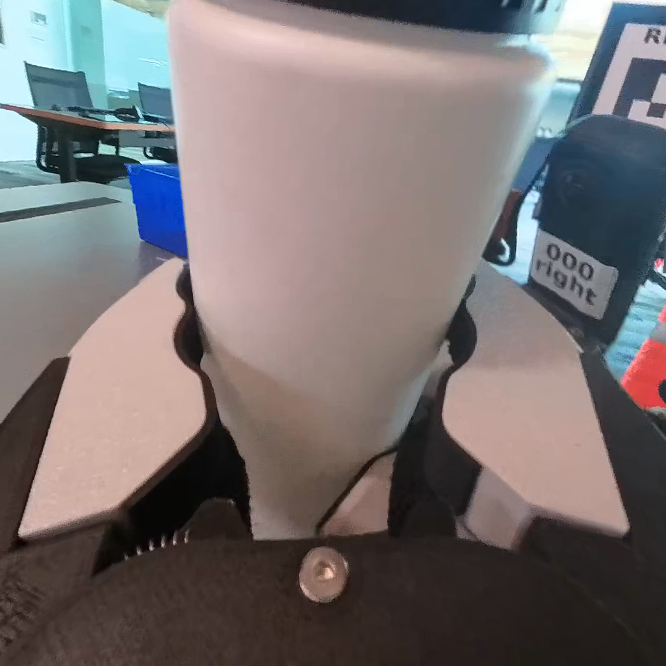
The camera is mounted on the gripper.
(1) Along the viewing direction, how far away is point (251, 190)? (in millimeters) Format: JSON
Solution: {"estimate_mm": 67}
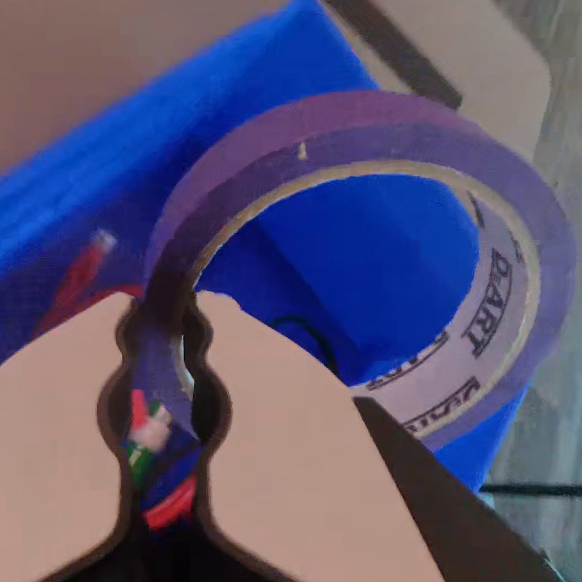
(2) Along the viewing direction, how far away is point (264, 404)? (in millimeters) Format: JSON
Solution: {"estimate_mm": 94}
